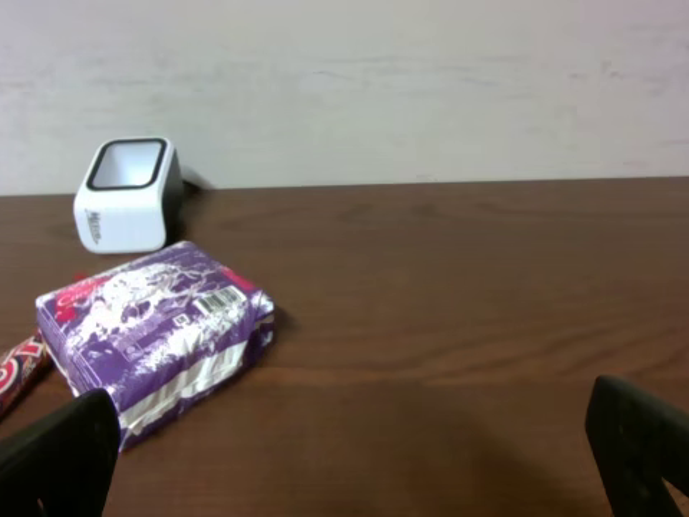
Compare the depth of the spot at (643, 431) and the spot at (95, 145). Which is farther? -> the spot at (95, 145)
How distant is the spot at (325, 421) from the spot at (45, 49)? -> approx. 527 millimetres
What is the true 3D distance from the spot at (625, 326) to the spot at (200, 188)? -> approx. 501 millimetres
Which one is more distant from the lens: the spot at (200, 188) or the spot at (325, 421)? -> the spot at (200, 188)
Hey, which is nearer the camera, the spot at (45, 49) or the spot at (526, 427)? -> the spot at (526, 427)
distance camera the spot at (625, 326) -> approx. 358 millimetres
distance the spot at (95, 145) and the spot at (643, 431) -> approx. 644 millimetres
